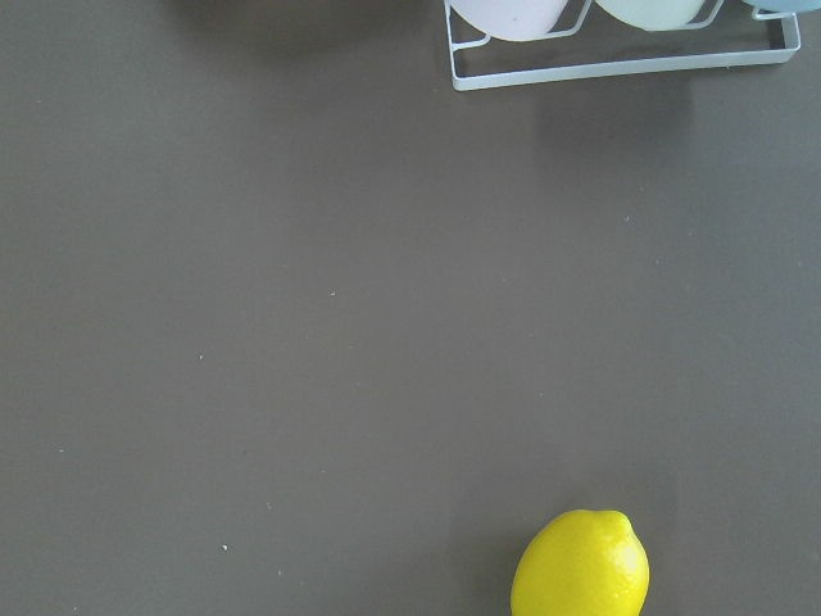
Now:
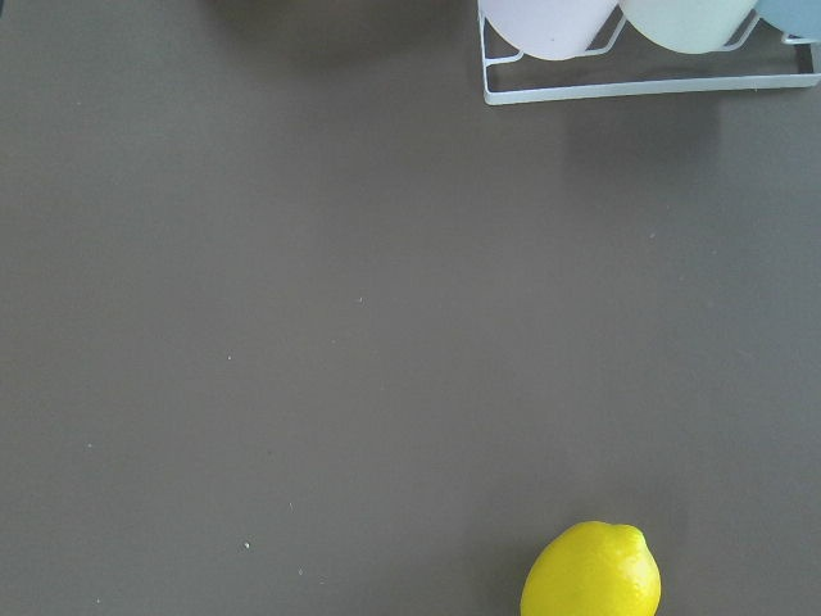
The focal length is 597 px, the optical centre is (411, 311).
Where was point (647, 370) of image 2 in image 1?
[627, 353]
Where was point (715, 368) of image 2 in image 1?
[695, 350]
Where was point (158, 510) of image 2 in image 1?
[133, 517]
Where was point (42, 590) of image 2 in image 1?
[17, 605]
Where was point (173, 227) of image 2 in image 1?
[139, 226]
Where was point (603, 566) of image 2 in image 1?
[588, 554]
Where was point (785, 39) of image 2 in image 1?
[755, 14]
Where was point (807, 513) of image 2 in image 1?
[792, 492]
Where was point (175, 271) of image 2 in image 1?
[142, 271]
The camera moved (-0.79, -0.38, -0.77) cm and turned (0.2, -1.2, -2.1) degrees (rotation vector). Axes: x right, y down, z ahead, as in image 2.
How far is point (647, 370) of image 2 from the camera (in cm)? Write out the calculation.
Match in image 1: (627, 353)
Lens distortion: small
Corrected for the turn = (627, 353) rotated by (-0.2, 1.2, 2.1) degrees = (640, 364)
Parallax in x = 640 − 647 = -7 px, too small to triangulate
Depth by eye ≈ 37.8 cm
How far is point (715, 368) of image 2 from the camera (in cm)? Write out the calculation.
Match in image 1: (695, 350)
Lens distortion: small
Corrected for the turn = (695, 350) rotated by (-0.2, 1.2, 2.1) degrees = (709, 363)
Parallax in x = 709 − 715 = -6 px, too small to triangulate
Depth by eye ≈ 37.6 cm
